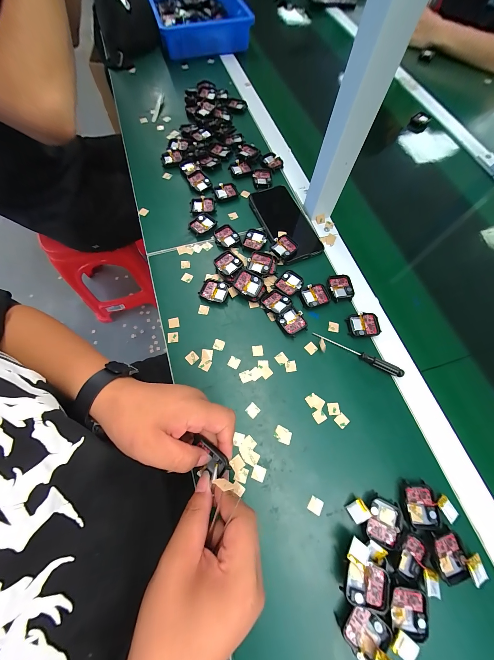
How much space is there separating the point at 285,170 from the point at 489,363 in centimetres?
117.5

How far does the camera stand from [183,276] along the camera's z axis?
381 millimetres

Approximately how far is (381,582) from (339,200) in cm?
62.5

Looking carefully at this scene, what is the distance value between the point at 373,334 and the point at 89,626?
1.350ft

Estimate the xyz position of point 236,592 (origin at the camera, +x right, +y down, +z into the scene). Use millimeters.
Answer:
(-7, 174, 154)

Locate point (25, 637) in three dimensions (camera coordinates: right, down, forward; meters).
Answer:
(-0.134, 0.185, 0.140)

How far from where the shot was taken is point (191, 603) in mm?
154

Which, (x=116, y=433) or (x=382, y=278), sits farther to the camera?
(x=382, y=278)

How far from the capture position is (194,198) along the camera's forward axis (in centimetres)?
43.9

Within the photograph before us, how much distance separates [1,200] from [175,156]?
0.390 m

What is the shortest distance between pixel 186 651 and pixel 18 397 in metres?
0.204

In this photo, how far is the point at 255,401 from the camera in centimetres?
31.7

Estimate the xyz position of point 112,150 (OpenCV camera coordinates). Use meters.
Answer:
(-0.396, -0.528, 0.683)

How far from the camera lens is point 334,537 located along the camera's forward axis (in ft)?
0.882

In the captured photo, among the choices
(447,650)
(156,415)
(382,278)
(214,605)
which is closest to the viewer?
(214,605)

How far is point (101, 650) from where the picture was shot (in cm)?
17.2

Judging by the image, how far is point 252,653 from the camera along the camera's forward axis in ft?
0.761

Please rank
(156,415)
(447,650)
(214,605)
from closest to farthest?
(214,605), (156,415), (447,650)

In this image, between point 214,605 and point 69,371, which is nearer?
point 214,605

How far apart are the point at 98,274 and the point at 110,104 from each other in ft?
2.498

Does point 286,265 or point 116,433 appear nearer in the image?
point 116,433

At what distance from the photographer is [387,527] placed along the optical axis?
0.866 feet

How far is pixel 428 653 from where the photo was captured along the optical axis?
23.7cm
